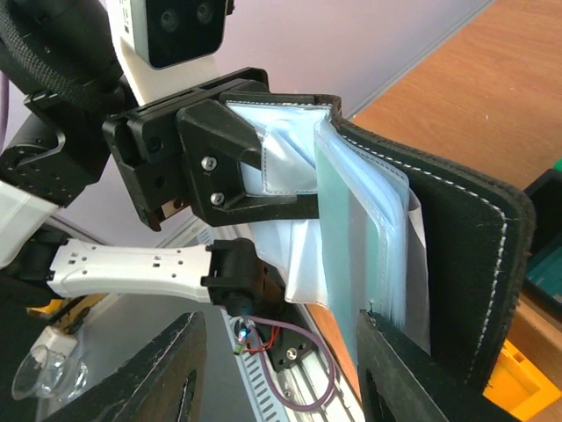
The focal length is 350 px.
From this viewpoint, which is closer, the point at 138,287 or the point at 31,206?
the point at 31,206

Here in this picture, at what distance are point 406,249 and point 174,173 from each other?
5.17 inches

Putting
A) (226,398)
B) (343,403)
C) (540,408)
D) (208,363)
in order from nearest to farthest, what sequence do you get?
1. (540,408)
2. (343,403)
3. (226,398)
4. (208,363)

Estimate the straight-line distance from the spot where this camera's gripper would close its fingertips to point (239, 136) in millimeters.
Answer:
88

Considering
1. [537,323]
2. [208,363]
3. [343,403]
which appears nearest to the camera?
[537,323]

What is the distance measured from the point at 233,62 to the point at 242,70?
0.45 m

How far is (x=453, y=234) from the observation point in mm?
79

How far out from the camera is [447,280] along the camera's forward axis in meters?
0.09

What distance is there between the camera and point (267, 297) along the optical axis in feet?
1.58

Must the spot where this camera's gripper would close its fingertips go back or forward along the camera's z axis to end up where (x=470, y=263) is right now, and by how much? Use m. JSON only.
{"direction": "back", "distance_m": 0.018}

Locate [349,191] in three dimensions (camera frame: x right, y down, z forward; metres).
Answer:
(0.020, -0.005, 0.098)

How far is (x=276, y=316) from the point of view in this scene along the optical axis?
50.4 centimetres

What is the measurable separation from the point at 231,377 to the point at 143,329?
0.797ft

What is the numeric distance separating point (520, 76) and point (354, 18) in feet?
0.99

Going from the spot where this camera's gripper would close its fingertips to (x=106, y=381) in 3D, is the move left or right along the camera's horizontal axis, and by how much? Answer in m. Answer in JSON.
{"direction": "left", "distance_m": 0.031}

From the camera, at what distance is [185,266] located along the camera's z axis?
0.43 meters

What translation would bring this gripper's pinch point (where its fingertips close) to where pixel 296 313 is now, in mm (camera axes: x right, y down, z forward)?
(25, 118, 405)

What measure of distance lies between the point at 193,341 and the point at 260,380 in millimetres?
441

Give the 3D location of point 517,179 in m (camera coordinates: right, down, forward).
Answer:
(0.314, -0.038, 0.449)

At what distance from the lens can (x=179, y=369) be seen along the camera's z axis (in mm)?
76

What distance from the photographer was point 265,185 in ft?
0.49

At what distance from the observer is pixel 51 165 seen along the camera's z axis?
245 mm

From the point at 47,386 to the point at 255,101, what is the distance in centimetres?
72.6

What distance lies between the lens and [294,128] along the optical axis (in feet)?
0.46

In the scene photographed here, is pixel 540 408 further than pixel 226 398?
No

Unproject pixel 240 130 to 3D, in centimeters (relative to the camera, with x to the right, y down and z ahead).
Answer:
(-1.7, -3.5, 15.4)

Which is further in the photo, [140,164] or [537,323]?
[537,323]
